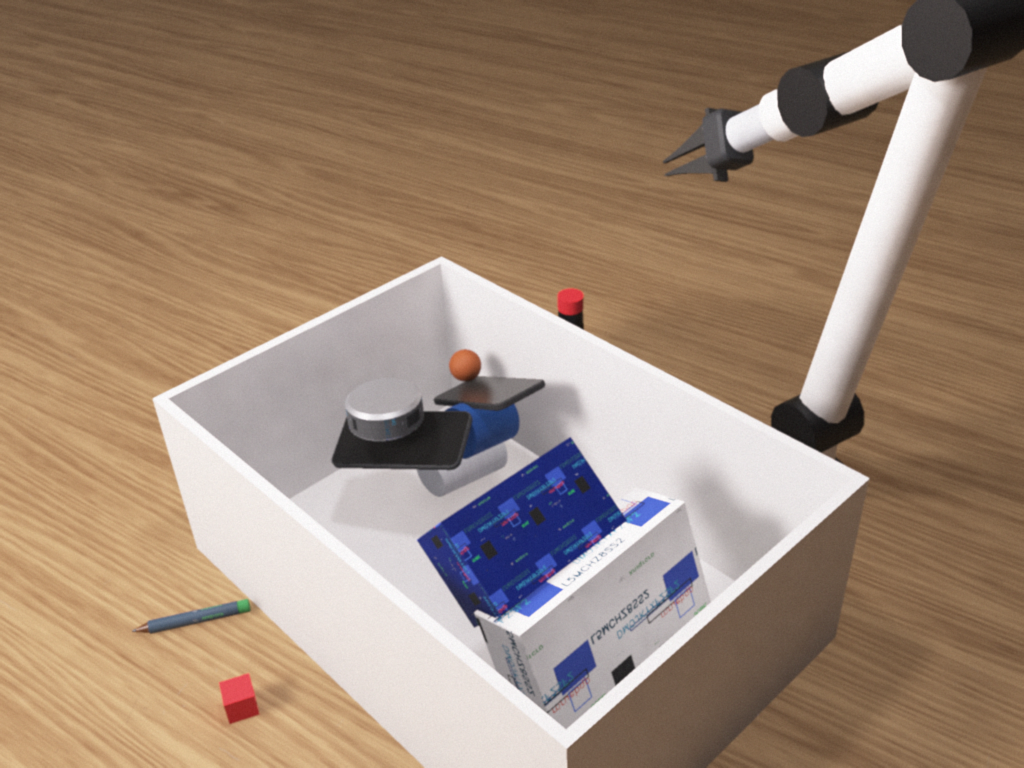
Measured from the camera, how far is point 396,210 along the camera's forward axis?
6.308ft

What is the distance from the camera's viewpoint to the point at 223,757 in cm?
102.8

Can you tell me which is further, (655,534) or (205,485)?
(205,485)

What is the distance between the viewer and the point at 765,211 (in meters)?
1.866

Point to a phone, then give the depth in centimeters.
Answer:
(490,392), 123.1 centimeters

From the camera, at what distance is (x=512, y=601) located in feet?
3.064

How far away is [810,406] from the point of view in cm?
118.8

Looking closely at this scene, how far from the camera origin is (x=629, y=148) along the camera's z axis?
6.872 feet

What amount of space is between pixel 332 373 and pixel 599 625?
48.6cm

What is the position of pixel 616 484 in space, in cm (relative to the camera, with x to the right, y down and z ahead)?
(12.3, 11.8, 126.3)

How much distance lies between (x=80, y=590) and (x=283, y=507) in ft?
1.237

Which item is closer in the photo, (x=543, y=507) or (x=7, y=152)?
(x=543, y=507)

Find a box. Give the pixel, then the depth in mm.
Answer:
(522, 532), 963 mm

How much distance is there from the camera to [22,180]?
2084 mm

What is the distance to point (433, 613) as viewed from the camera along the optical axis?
115.9 cm

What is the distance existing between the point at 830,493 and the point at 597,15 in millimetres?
2024

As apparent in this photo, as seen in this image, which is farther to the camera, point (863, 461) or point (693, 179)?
point (693, 179)

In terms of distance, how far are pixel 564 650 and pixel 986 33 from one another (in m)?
0.615

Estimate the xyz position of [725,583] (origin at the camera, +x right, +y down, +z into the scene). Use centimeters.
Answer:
(23.4, 21.9, 117.7)
